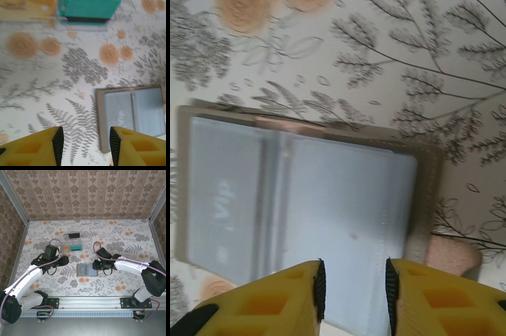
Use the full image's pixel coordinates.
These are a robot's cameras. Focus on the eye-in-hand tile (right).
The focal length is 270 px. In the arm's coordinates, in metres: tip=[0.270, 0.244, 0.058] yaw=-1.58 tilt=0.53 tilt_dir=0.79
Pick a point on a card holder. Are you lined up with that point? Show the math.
Card holder: at (301, 203)
Going straight down, the gripper lands at: (384, 239)
Gap right in the image ≈ -0.044 m
Gap up in the image ≈ 0.015 m
Image right, in the arm's axes = (cos(yaw), sin(yaw)) = (cos(-1.58), sin(-1.58)) = (-0.009, -1.000)
Image up, in the arm's axes = (-sin(yaw), cos(yaw)) = (1.000, -0.009)
Move = gap right * image right + gap up * image up = -0.044 * (-0.009, -1.000) + 0.015 * (1.000, -0.009) = (0.015, 0.044) m
New position = tip + move = (0.270, 0.244) + (0.015, 0.044) = (0.285, 0.288) m
Length of the move = sqrt(0.015^2 + 0.044^2) = 0.046 m
Lined up (within 0.02 m)? 0.046 >= 0.02, so no
